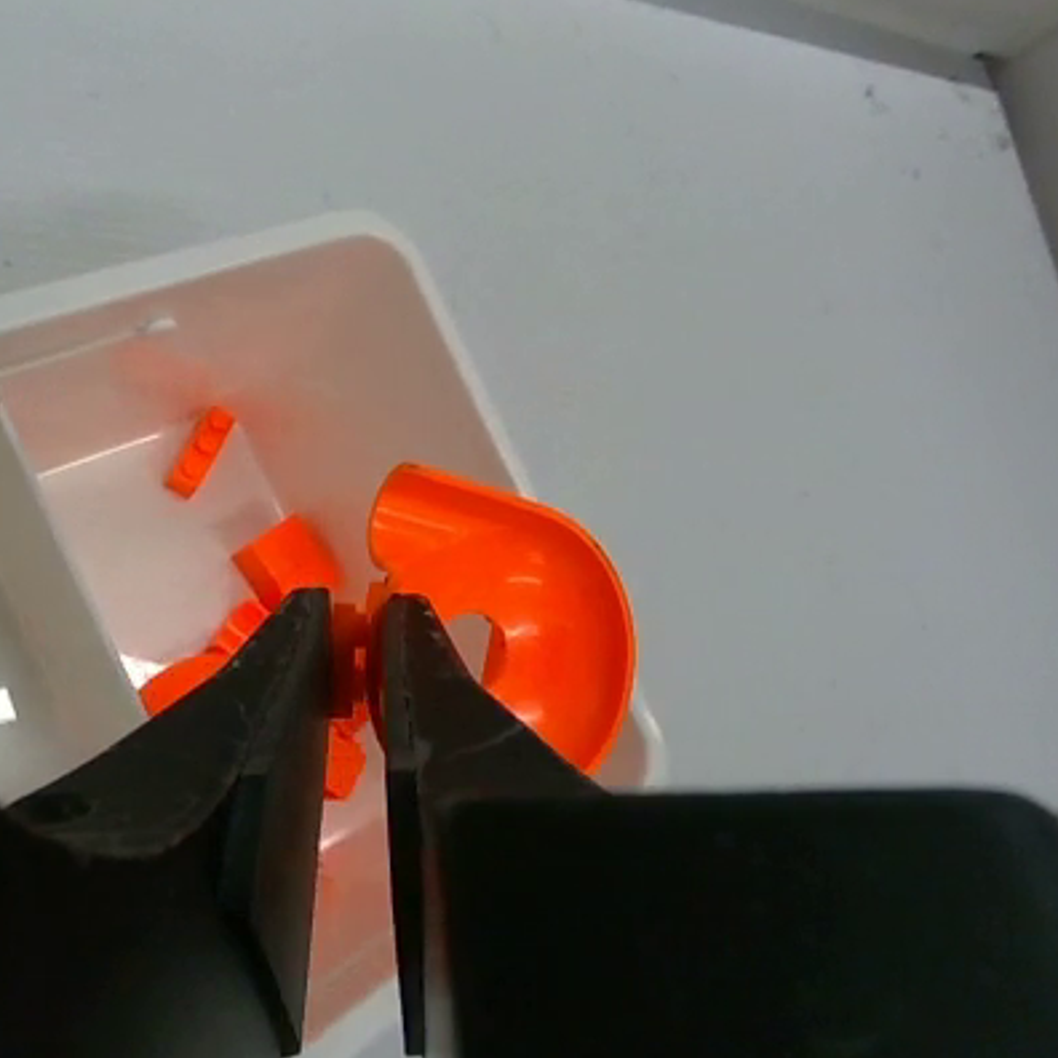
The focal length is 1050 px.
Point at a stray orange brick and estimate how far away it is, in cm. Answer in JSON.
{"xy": [215, 420], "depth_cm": 28.1}
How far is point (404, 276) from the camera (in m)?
0.23
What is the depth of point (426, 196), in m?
0.35
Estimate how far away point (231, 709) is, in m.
0.10
